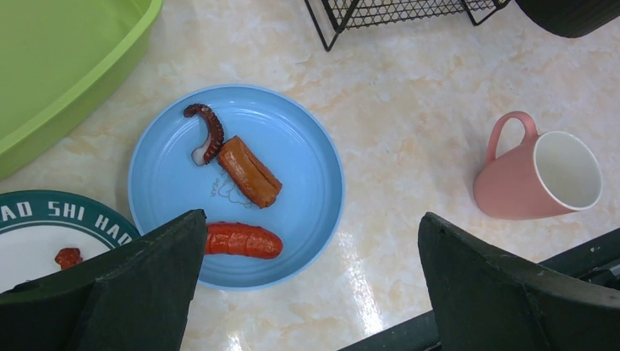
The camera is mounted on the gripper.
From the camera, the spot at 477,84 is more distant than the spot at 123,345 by 40.8 centimetres.
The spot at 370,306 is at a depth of 36.6 centimetres.
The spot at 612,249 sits 47.7 centimetres from the camera.
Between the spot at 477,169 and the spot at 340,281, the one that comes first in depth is the spot at 340,281.
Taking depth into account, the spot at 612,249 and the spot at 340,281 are 38.5 centimetres apart.
